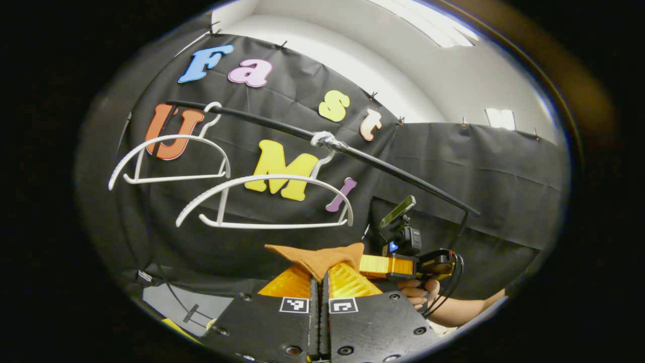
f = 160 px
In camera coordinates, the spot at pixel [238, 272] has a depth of 0.76 meters.
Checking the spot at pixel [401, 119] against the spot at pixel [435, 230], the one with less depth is the spot at pixel [435, 230].
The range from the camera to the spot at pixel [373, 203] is 1.02 meters.
